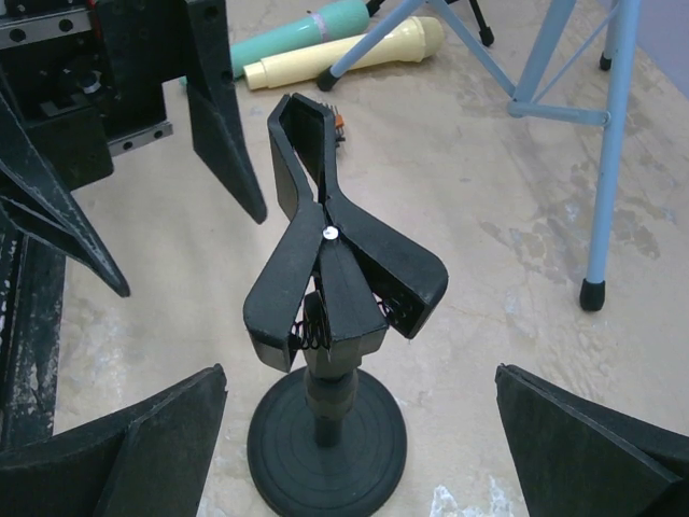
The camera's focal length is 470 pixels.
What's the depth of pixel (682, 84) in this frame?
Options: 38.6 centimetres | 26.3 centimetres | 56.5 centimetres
56.5 centimetres

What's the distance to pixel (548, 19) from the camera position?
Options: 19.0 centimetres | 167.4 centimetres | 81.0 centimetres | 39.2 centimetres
39.2 centimetres

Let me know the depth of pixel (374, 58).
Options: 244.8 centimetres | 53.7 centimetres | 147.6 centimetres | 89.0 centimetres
53.7 centimetres

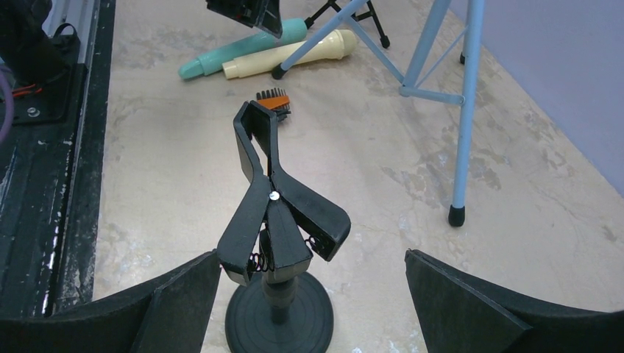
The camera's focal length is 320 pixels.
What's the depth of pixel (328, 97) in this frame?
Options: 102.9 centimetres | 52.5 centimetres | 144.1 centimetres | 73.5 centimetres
52.5 centimetres

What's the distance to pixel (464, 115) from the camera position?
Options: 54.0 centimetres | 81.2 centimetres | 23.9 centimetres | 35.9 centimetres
35.9 centimetres

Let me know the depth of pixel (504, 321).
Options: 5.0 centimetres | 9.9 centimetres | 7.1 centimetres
7.1 centimetres

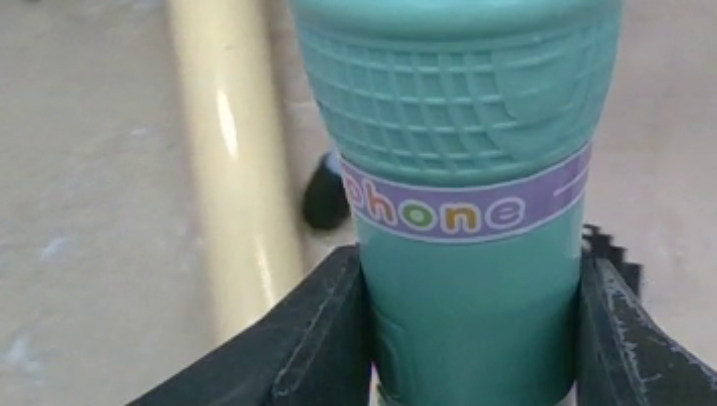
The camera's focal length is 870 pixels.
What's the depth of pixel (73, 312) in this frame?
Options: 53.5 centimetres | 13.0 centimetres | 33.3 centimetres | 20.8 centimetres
33.3 centimetres

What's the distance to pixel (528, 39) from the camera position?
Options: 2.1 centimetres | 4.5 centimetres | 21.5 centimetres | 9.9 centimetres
9.9 centimetres

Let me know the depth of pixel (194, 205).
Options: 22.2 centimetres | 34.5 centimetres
34.5 centimetres

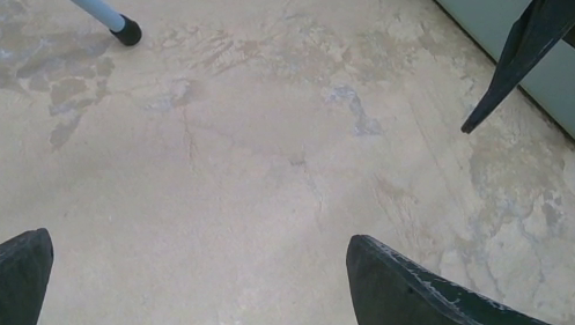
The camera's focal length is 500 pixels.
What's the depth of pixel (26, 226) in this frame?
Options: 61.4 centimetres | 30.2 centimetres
30.2 centimetres

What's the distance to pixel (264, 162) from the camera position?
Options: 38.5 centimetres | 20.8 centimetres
38.5 centimetres

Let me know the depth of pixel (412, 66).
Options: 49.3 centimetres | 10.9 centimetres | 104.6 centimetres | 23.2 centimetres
49.3 centimetres

